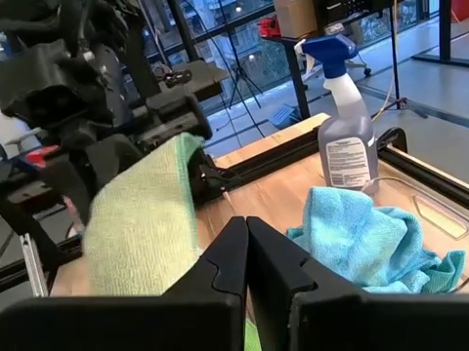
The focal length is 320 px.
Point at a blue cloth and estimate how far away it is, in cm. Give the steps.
Pixel: (362, 238)
Edge pixels: (305, 207), (454, 287)
Size in pixels = √((454 − 305)² + (287 − 207)²) = 169 px
Actual size ≈ 18.3 cm
Distance from the camera = focal length × actual size / size in pixels = 320 × 18.3 / 169 = 34.7 cm
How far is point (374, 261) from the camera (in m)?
0.315
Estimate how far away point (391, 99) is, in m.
2.632
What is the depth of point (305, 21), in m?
2.197
